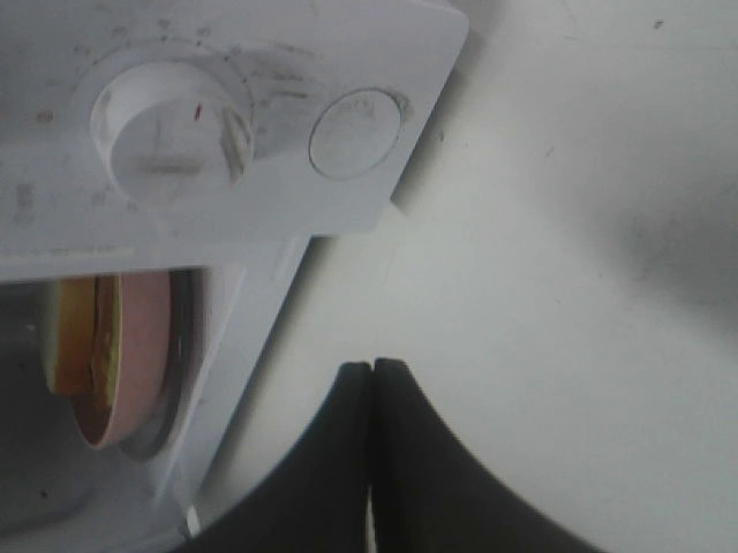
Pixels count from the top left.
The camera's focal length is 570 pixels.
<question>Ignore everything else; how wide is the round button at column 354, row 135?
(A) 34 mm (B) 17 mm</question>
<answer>(A) 34 mm</answer>
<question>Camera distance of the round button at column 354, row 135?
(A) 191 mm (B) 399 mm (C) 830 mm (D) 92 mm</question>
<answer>(A) 191 mm</answer>
